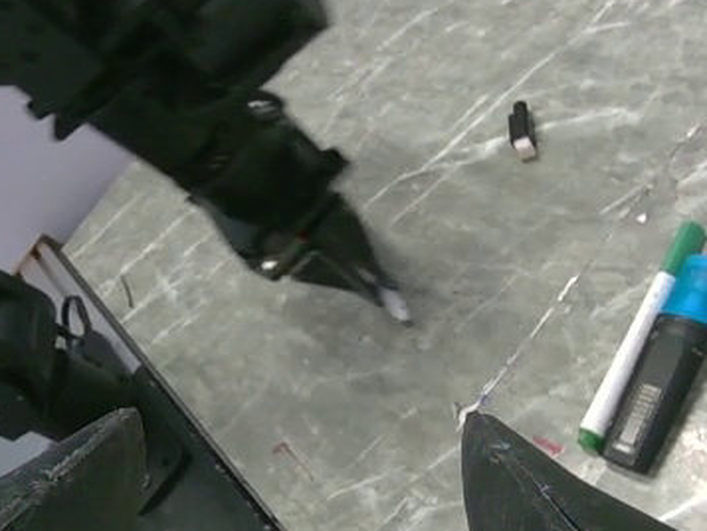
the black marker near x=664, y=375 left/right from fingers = 0.156 m to the right
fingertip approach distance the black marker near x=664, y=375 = 0.128 m
